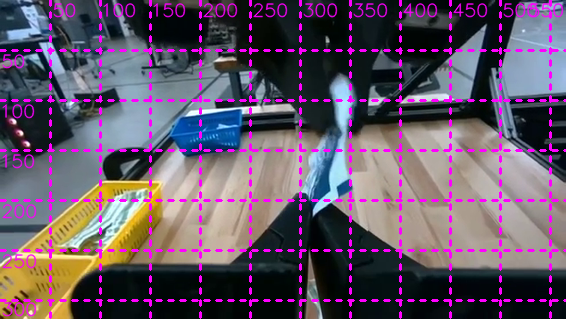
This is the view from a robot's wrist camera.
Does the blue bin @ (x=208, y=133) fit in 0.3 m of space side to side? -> yes
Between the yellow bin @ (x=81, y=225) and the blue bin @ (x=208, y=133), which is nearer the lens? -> the yellow bin
